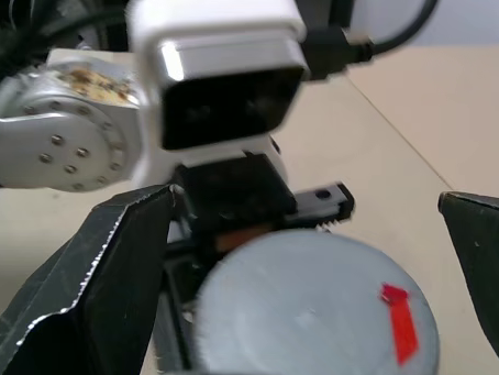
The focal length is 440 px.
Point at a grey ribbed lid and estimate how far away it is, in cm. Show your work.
Position in the image: (312, 329)
Endpoints: (193, 322), (434, 322)
Span in pixels = 434 − 193 = 241 px
Actual span ≈ 5.1 cm
Distance from the camera = focal length × actual span ÷ span in pixels = 440 × 5.1 ÷ 241 = 9.3 cm
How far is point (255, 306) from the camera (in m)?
0.091
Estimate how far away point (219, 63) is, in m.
0.117
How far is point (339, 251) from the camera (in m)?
0.105
